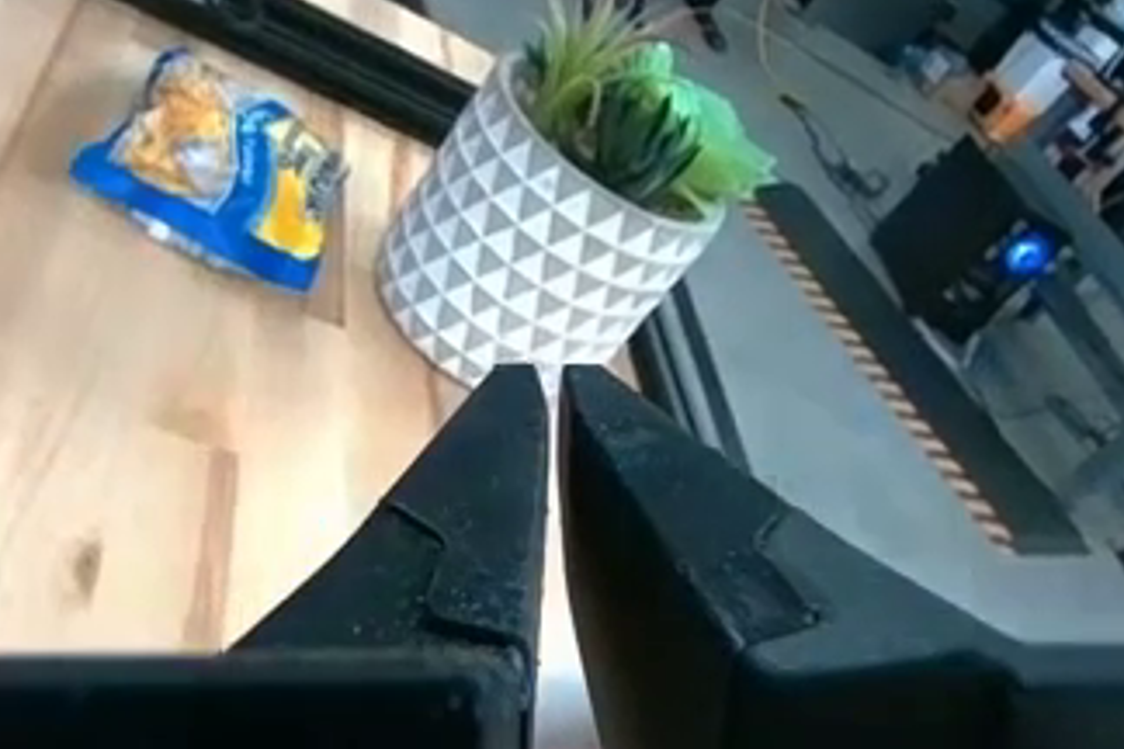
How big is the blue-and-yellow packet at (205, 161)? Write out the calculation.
Real size ≈ 9.6 cm
Opposite edges: (131, 121), (323, 225)
Apparent size = √((323 − 131)² + (225 − 121)²) = 218 px
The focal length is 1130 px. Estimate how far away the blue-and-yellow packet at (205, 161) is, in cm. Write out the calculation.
Distance from the camera = focal length × real size ÷ apparent size = 1130 × 9.6 ÷ 218 = 49.8 cm
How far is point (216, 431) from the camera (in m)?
0.435
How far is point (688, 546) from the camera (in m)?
0.069
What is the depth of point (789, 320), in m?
3.070
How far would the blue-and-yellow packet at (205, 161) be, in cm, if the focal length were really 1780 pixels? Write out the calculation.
Distance from the camera = focal length × real size ÷ apparent size = 1780 × 9.6 ÷ 218 = 78.4 cm
